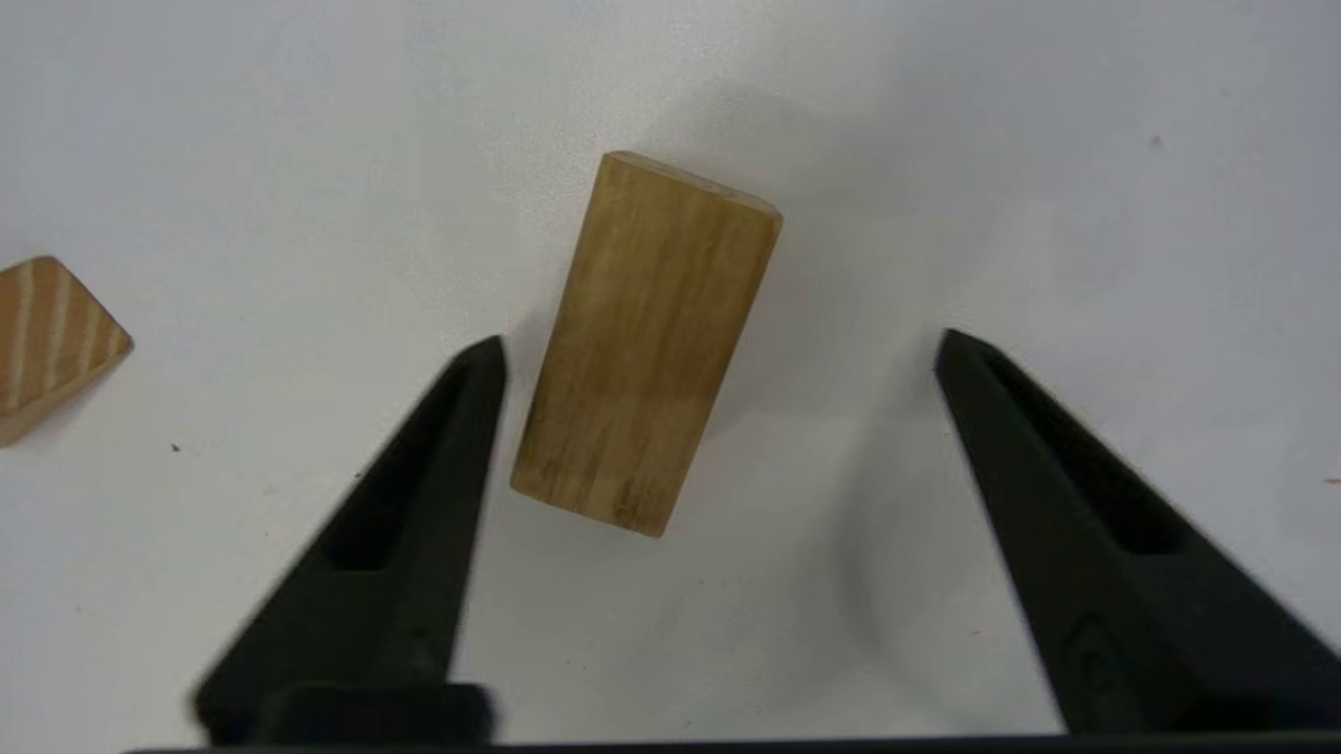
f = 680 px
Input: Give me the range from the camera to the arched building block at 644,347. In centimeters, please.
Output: About 10.8 cm from the camera.
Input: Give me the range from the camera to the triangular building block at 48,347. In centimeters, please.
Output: About 14.0 cm from the camera.
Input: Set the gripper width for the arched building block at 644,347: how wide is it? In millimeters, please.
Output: About 28 mm, judging by the image.
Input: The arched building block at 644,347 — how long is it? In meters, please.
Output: Roughly 0.060 m at its longest.
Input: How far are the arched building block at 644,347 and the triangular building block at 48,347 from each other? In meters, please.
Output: Close to 0.130 m.
